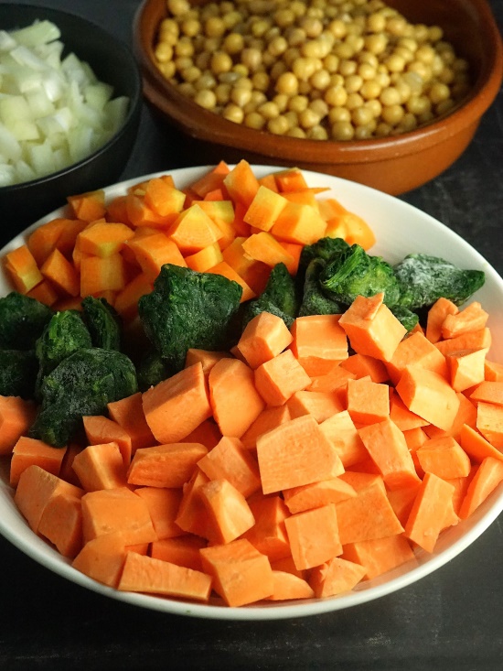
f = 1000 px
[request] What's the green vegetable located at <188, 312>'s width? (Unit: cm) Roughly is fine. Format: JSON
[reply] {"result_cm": 5}
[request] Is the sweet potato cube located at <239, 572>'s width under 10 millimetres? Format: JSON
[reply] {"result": false}
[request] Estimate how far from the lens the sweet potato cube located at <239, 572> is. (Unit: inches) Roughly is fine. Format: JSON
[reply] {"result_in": 15}
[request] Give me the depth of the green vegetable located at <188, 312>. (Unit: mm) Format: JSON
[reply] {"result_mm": 433}
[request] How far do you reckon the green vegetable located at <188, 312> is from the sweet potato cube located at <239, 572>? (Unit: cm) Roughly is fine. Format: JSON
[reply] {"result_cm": 12}
